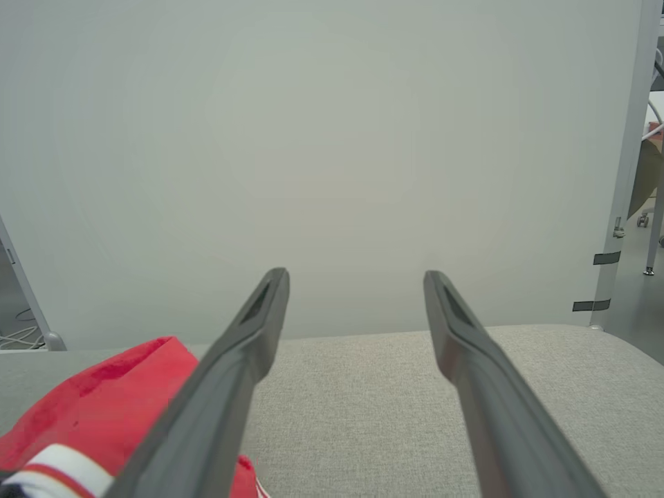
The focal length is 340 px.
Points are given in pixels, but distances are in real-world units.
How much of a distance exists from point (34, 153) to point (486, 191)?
2.774 ft

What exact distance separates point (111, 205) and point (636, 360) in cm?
86.4

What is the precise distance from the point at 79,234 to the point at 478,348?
32.97 inches

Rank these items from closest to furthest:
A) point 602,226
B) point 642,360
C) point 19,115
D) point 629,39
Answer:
point 642,360, point 629,39, point 602,226, point 19,115

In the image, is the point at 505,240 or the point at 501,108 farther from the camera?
the point at 505,240

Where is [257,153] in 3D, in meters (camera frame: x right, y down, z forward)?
(-0.129, -0.166, 0.593)

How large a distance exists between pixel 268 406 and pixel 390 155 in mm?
418

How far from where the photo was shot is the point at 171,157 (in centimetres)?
61.6

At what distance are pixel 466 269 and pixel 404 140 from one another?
0.851 feet

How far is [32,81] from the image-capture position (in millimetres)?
599

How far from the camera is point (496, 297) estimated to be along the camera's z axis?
2.047 ft

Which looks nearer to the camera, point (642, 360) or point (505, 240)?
point (642, 360)

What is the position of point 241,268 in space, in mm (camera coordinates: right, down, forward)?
(-179, 38, 676)

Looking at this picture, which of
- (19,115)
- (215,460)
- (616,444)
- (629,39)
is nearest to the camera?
(215,460)

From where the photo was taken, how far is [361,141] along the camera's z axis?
56.1cm

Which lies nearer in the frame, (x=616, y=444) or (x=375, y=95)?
(x=616, y=444)

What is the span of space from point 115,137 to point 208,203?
202 mm

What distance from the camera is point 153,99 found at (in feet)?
1.915

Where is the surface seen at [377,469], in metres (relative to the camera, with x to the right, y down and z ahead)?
(0.036, 0.173, 0.263)

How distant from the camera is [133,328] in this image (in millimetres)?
768

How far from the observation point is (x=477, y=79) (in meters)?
0.507

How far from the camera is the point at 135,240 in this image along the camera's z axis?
0.688 metres

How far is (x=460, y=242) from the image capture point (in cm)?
59.8
